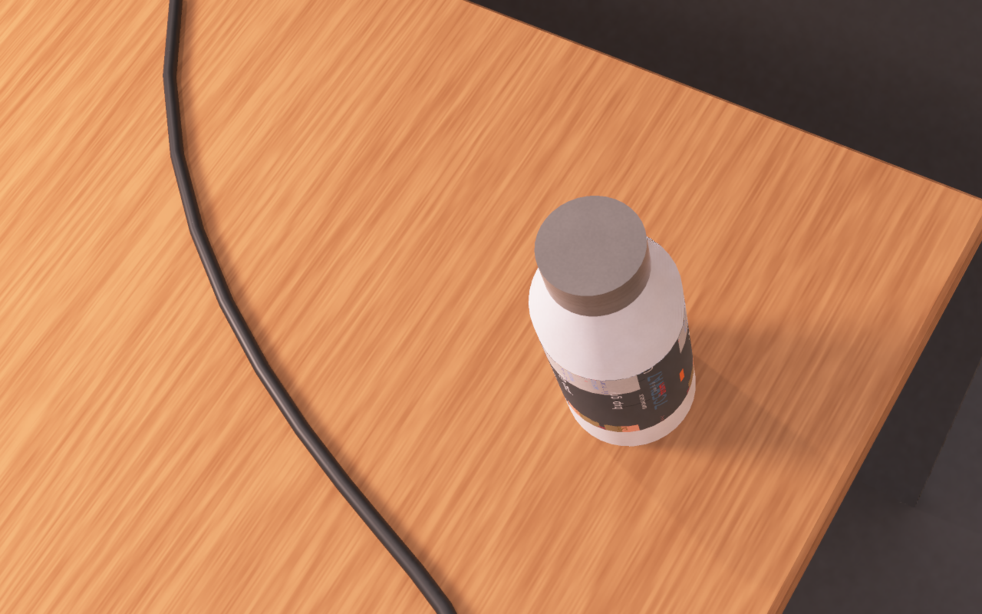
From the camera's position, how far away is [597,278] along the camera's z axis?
0.30m

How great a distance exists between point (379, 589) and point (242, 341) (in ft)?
0.36

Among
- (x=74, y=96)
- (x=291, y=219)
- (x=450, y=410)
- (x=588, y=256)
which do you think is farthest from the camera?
(x=74, y=96)

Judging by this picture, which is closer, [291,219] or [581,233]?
[581,233]

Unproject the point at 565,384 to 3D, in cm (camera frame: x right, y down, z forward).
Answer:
(2.3, 2.4, 35.1)

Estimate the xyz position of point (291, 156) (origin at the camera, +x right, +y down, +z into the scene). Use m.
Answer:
(-0.081, -0.061, 0.466)

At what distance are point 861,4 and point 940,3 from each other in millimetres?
39

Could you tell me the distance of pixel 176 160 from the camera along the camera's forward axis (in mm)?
470

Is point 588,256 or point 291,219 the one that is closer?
point 588,256

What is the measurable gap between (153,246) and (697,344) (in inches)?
8.72

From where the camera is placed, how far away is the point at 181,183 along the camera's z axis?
0.47m

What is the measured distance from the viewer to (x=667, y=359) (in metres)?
0.33

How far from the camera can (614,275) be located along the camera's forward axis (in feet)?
0.97

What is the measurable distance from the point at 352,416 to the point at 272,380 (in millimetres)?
33

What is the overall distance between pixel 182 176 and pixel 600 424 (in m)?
0.21

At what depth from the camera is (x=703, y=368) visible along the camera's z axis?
0.39 metres

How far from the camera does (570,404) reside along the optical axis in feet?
1.23

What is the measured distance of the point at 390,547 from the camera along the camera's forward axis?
38.2 centimetres

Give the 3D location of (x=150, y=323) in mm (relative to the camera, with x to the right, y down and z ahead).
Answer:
(-133, 6, 446)

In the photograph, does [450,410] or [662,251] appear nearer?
[662,251]

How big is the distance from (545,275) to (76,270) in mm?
245

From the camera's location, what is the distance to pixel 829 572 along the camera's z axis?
109.5cm

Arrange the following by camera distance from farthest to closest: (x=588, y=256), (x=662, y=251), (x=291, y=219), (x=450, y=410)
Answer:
(x=291, y=219) > (x=450, y=410) > (x=662, y=251) > (x=588, y=256)
